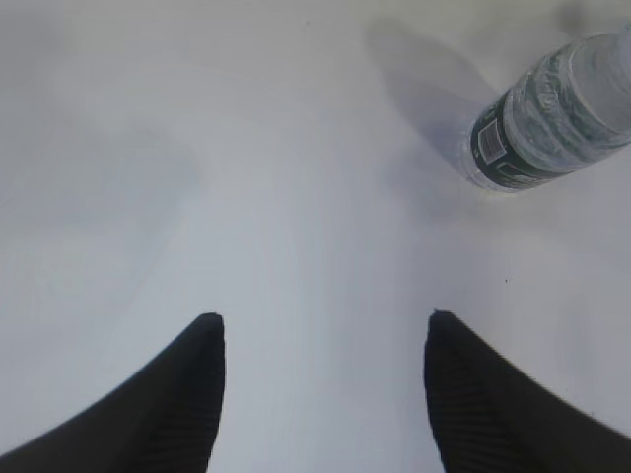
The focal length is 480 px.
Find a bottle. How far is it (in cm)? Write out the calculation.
Location: (562, 118)
Edges: (534, 66), (577, 169)
Size in pixels = sqrt((577 - 534)**2 + (169 - 66)**2) = 112 px
Physical size ~ 5.6 cm
Distance from the camera = focal length * physical size / size in pixels = 480 * 5.6 / 112 = 24.0 cm
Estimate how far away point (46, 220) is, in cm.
32.9
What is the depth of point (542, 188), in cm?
34.0
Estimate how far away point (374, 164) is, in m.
0.340
